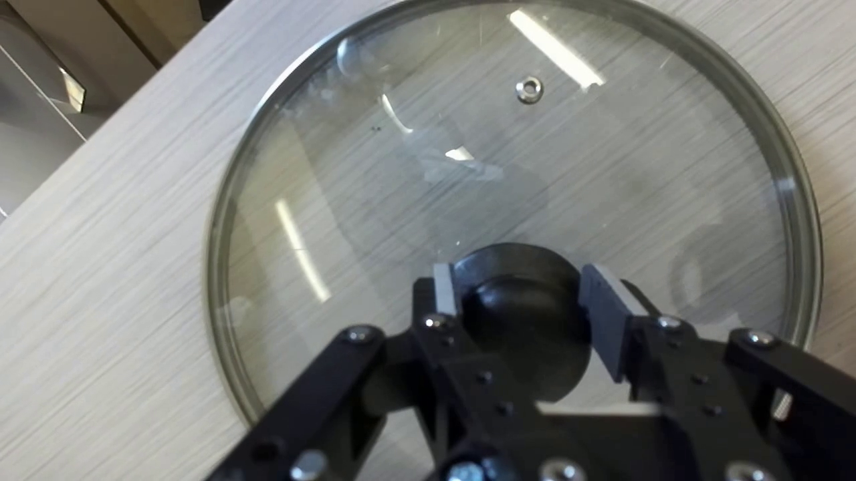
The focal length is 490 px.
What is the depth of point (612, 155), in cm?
20.2
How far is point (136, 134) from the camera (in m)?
0.211
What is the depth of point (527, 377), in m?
0.163
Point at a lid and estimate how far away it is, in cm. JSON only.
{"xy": [479, 124], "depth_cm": 20.1}
